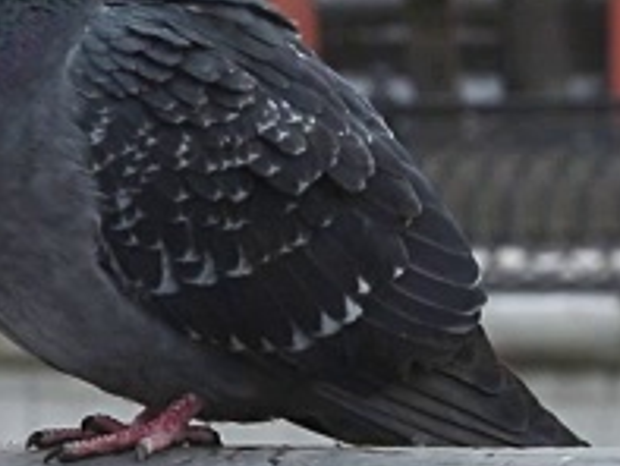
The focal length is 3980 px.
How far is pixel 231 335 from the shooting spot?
14.2ft

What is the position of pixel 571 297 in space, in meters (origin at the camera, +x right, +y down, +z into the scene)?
(1.19, 0.29, 18.05)

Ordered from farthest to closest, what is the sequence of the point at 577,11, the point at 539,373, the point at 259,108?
the point at 577,11 > the point at 539,373 > the point at 259,108

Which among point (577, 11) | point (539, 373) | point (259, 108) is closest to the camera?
point (259, 108)

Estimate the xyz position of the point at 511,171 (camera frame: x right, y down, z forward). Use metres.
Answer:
(0.95, -0.29, 18.71)

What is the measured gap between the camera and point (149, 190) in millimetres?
4279

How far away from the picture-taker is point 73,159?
14.0 feet

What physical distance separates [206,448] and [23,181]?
898mm

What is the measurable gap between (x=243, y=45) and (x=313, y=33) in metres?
27.4

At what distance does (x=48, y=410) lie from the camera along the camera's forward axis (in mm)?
18533

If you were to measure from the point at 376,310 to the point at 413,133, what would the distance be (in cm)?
1498

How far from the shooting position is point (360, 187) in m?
4.36

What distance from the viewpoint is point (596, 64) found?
32583 millimetres

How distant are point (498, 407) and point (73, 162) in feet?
1.77

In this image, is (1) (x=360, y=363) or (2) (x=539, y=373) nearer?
(1) (x=360, y=363)

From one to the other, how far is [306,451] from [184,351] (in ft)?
4.37

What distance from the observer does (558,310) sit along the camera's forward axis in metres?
17.7

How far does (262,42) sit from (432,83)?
26786mm

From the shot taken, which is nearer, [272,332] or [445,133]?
[272,332]

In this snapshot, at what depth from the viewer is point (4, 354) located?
18.5m

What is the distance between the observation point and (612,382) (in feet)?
57.9

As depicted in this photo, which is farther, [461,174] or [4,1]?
[461,174]

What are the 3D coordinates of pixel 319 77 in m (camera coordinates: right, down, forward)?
(0.01, -0.17, 4.41)
